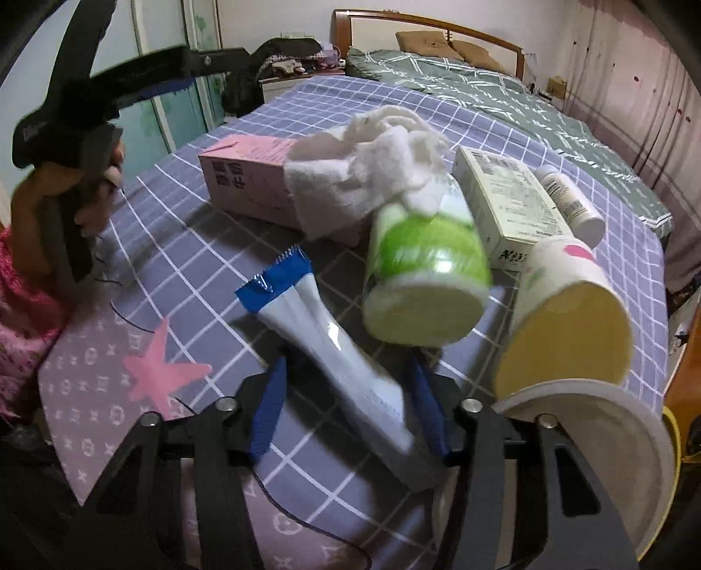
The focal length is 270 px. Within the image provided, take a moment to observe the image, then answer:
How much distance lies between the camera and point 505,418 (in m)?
0.068

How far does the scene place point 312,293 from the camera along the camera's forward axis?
0.110 meters

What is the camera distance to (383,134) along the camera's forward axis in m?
0.115

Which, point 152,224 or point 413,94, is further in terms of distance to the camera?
point 413,94

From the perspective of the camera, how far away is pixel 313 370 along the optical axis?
122 mm

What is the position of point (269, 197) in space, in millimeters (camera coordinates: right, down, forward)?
(-48, -54, 153)

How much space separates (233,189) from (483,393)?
190 millimetres

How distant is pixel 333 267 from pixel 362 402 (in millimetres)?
84

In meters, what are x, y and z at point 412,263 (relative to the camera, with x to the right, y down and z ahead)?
(0.022, -0.008, 0.087)

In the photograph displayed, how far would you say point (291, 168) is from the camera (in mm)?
125

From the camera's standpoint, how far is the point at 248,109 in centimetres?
153.3

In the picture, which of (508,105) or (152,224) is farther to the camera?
(508,105)

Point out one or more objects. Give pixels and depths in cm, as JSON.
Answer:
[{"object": "white tube", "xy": [345, 355], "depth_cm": 10.1}]

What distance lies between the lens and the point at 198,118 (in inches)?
43.12

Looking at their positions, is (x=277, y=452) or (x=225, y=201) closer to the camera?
(x=277, y=452)

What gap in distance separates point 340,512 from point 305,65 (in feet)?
6.793

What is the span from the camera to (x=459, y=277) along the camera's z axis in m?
0.085

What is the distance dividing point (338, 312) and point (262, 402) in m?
0.069
